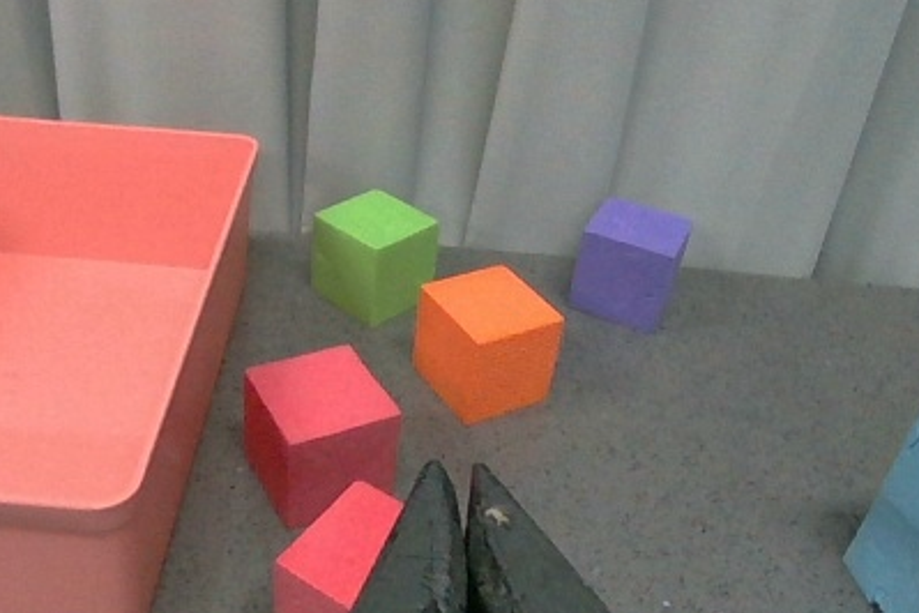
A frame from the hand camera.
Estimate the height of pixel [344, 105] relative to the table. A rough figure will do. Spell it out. Eleven centimetres
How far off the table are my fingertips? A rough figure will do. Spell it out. Twenty-seven centimetres
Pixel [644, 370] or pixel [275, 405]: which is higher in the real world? Pixel [275, 405]
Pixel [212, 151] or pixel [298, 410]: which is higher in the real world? Pixel [212, 151]
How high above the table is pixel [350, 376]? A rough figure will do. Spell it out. Six centimetres
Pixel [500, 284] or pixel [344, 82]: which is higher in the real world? Pixel [344, 82]
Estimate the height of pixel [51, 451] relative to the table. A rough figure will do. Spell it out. Zero centimetres
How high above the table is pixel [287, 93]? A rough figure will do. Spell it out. Eleven centimetres
